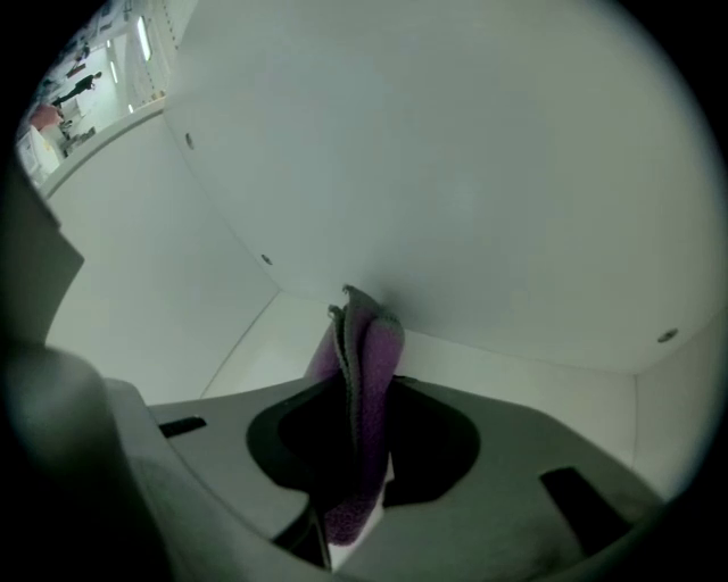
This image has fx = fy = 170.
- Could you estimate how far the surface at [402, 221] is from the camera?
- 6.7 centimetres
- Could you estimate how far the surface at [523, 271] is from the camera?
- 5.4 centimetres
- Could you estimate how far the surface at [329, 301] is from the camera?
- 16.7 centimetres
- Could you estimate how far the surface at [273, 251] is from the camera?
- 14.2 centimetres
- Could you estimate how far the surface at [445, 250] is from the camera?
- 6.7 centimetres
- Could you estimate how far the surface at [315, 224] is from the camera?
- 9.2 centimetres
